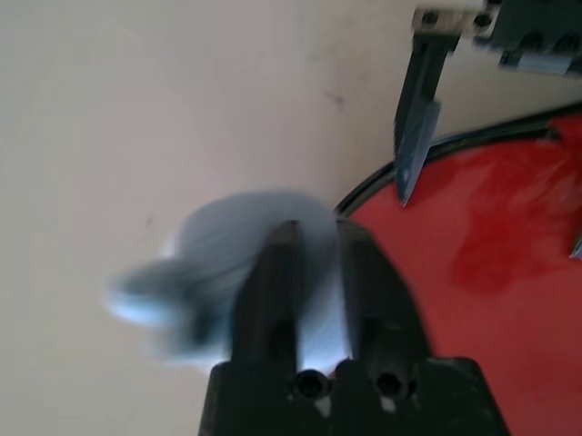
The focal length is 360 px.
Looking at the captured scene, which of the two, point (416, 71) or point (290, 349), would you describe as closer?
point (290, 349)

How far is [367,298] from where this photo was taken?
0.09 m

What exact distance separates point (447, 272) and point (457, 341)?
35mm

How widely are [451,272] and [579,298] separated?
0.177ft

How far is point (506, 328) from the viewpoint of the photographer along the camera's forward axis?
6.56 inches

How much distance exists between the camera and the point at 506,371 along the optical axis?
0.521 ft

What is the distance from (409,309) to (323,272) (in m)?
0.04

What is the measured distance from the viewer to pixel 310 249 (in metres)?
0.13

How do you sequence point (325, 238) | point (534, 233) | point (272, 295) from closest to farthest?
point (272, 295), point (325, 238), point (534, 233)

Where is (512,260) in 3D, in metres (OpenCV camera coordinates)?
(0.109, 0.020, 0.176)

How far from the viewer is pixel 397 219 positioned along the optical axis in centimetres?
20.0

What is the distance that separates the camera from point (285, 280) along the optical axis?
0.306 ft

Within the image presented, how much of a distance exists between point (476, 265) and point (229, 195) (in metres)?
0.16

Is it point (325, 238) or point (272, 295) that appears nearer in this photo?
point (272, 295)

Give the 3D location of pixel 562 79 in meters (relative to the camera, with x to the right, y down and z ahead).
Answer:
(0.160, -0.083, 0.209)

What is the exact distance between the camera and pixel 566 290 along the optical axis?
16.4cm

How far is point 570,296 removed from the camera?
163 mm

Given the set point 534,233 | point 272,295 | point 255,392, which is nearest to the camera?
point 255,392

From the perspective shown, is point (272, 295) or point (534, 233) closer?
point (272, 295)

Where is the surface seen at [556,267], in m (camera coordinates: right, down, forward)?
(0.126, 0.023, 0.168)

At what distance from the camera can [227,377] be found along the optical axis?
0.208 feet

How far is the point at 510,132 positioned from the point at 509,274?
7.8 cm
